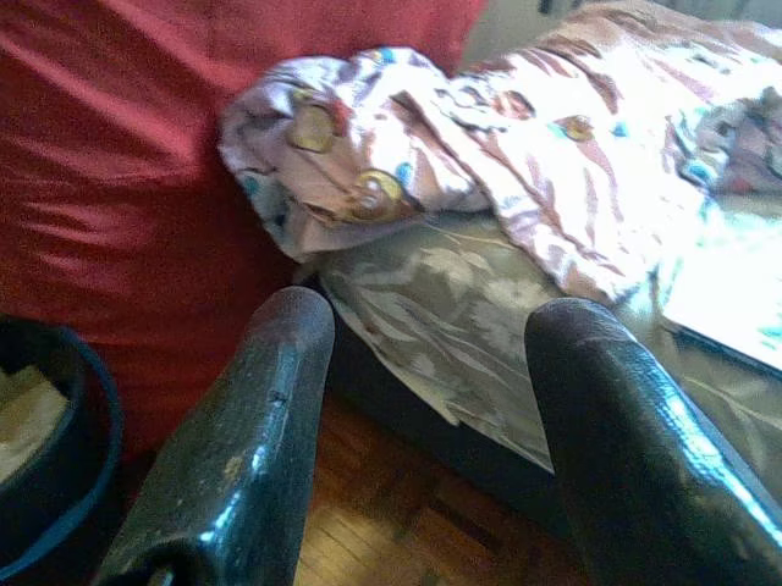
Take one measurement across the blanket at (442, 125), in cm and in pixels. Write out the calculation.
Real span ≈ 62.1 cm
Edges: (238, 97), (691, 161)
Apparent span = √((691 - 238)² + (161 - 97)²) = 457 px
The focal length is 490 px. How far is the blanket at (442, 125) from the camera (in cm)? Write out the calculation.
Depth = focal length · real span / apparent span = 490 · 62.1 / 457 = 66.6 cm
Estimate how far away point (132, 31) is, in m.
0.477
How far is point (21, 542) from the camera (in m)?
0.521
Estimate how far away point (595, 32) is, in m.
1.211
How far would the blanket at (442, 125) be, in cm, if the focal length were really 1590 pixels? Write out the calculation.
Depth = focal length · real span / apparent span = 1590 · 62.1 / 457 = 216.1 cm
